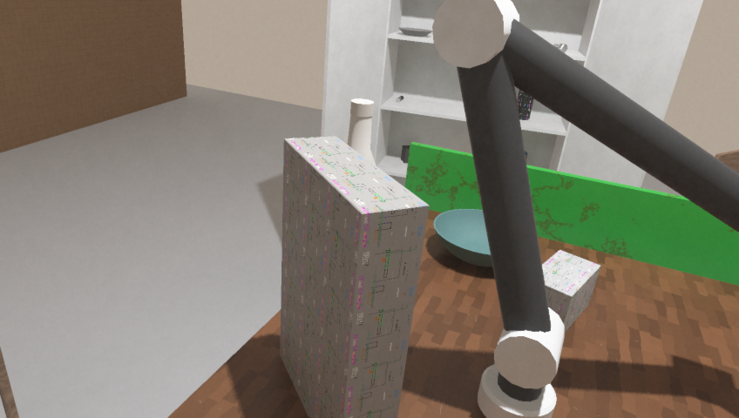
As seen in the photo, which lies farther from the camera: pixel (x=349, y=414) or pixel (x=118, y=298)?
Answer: pixel (x=118, y=298)
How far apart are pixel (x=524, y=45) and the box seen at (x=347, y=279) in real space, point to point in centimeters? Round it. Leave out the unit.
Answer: 26
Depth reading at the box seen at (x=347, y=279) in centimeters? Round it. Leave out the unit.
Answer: 41
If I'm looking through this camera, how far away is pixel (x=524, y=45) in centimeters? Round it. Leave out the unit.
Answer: 46
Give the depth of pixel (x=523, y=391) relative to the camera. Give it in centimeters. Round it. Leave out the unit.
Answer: 55
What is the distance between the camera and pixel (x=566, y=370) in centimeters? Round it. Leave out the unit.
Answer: 66
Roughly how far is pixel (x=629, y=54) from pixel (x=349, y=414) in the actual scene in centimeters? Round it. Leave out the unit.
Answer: 170
